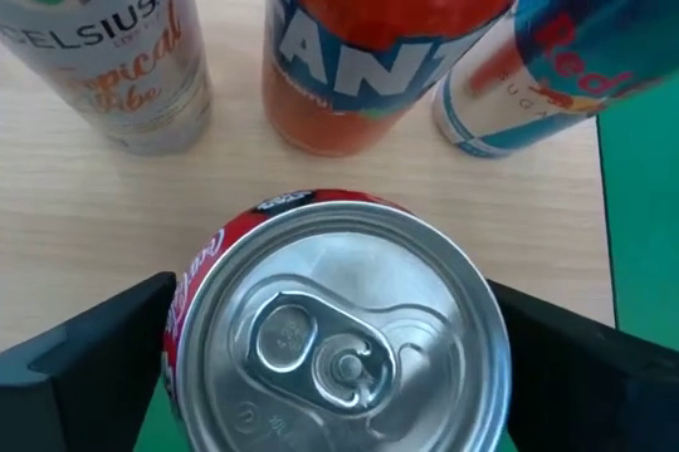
1. If I exchange the positions of the Red Bull can seen at <538, 75> and the orange Fanta can seen at <374, 63>, which way does the orange Fanta can seen at <374, 63> travel in this photo, right or left?
Right.
2. Viewed in portrait after a clockwise quarter-turn, does the Red Bull can seen at <538, 75> lie toward the bottom or top?
Bottom.
